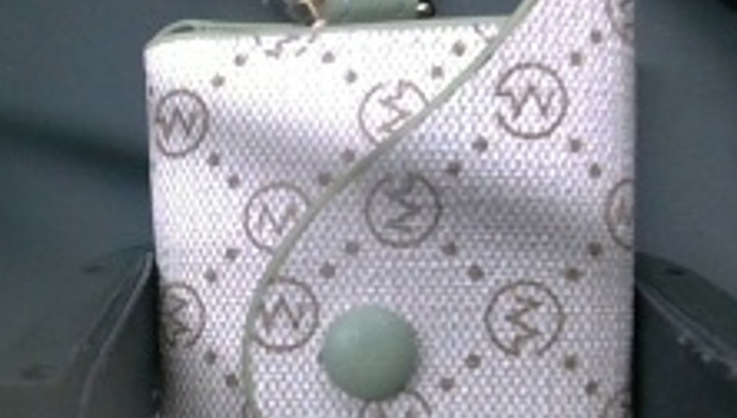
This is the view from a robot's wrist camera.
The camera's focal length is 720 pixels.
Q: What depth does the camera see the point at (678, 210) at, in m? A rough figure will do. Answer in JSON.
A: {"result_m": 0.11}
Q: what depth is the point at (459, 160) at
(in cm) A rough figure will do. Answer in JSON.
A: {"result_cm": 8}
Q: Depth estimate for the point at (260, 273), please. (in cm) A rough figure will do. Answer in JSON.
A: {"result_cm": 8}
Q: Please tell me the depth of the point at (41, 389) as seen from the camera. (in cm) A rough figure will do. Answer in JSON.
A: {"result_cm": 6}
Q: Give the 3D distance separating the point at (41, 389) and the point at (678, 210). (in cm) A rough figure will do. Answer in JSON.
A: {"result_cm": 9}
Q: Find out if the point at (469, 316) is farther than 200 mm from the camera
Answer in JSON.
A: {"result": false}
